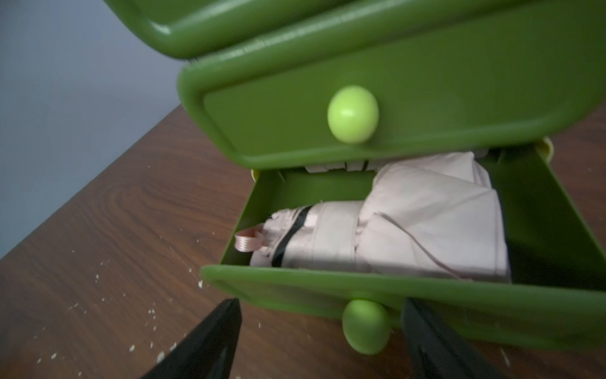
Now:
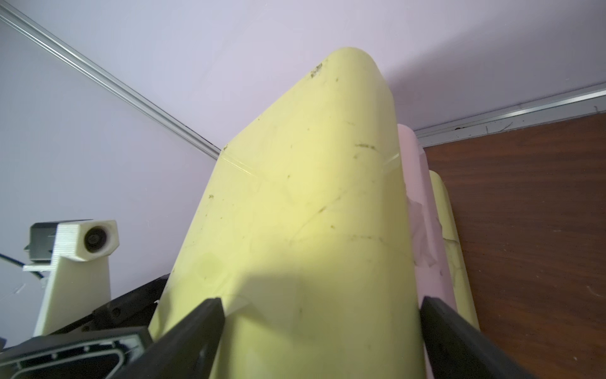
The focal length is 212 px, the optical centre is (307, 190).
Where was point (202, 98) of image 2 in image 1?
out of view
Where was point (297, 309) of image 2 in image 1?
moved
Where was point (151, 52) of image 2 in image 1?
out of view
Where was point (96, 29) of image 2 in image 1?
out of view
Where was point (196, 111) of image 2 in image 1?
out of view
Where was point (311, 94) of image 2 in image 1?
out of view
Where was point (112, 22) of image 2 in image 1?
out of view
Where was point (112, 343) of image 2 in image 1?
out of view
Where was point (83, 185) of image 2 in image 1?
out of view
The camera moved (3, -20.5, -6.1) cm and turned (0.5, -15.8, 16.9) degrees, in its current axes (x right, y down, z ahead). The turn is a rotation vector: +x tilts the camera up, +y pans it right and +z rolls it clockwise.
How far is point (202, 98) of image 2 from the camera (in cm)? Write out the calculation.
Match in image 1: out of view, so can't triangulate
Depth by eye ≈ 49.1 cm
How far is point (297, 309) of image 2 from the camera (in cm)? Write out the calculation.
Match in image 1: it moved, so can't triangulate
Depth by eye ≈ 7.4 cm
